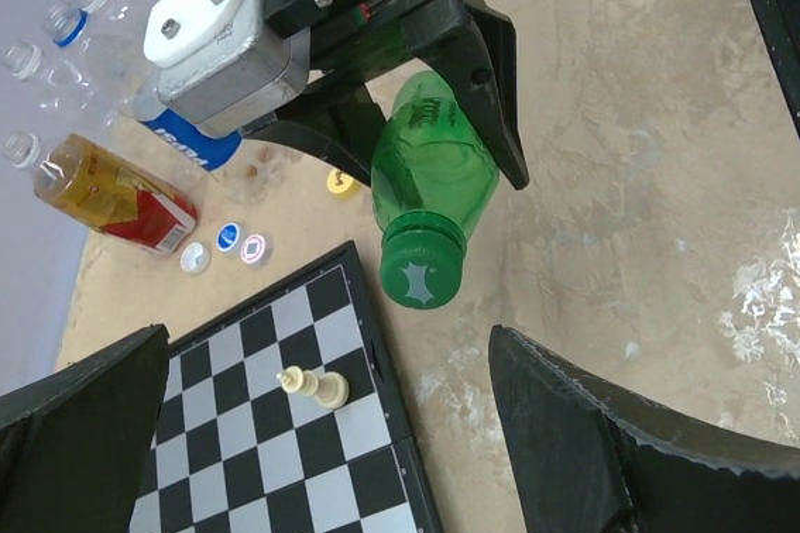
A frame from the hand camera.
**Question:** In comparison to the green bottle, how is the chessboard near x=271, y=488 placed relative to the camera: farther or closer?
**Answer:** Farther.

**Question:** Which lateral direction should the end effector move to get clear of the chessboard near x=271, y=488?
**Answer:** Right.

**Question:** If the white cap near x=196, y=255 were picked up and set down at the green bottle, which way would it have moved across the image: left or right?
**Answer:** Right.

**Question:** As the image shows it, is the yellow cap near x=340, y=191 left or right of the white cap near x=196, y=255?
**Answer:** Right.

